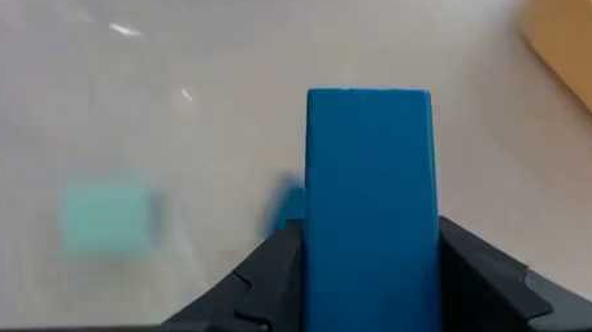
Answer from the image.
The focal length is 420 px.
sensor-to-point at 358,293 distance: 3.3 inches
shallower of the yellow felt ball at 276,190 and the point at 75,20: not in the image
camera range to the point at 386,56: 8.4 inches
